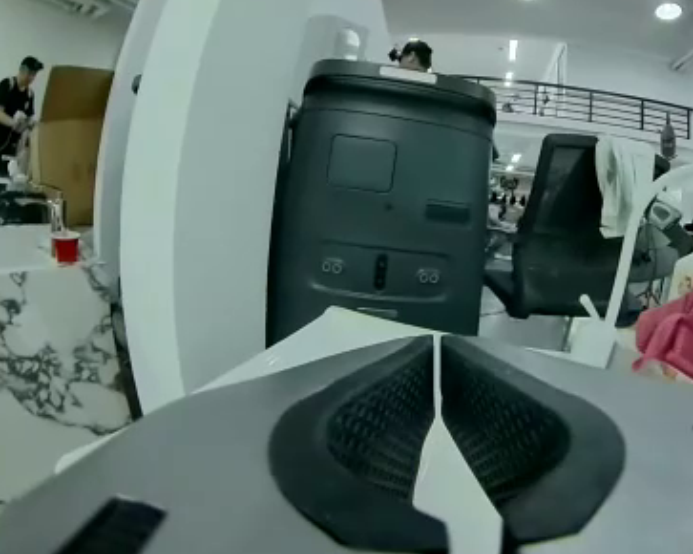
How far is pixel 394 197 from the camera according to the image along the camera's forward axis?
25.89 inches

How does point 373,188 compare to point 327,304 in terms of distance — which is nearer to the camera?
point 373,188

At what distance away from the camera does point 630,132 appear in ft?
11.69

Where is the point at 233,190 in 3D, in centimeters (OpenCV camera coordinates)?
(-22.8, -16.0, 56.5)

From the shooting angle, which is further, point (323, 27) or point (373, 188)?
point (323, 27)

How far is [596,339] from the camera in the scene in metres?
0.32

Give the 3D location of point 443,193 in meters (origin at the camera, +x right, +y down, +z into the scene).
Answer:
(0.229, -0.195, 0.645)

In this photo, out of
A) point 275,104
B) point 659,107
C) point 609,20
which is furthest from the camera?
point 659,107

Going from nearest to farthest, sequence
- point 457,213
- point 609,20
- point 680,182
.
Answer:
point 680,182
point 457,213
point 609,20

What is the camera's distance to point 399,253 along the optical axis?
0.69 m

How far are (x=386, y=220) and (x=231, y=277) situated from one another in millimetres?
361

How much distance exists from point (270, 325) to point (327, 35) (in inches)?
73.67

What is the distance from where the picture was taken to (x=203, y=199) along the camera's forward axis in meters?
0.51

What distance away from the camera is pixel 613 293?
29.3cm

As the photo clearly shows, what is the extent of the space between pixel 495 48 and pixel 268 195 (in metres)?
6.39

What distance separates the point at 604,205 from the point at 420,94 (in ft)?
2.04

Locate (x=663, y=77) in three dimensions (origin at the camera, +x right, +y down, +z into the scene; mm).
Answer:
(6580, -3938, 2717)

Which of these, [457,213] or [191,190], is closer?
[191,190]

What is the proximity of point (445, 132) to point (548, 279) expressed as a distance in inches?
23.82

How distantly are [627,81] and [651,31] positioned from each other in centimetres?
123.9

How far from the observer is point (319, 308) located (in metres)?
0.76

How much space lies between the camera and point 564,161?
0.64 m

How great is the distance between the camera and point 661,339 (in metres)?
0.13
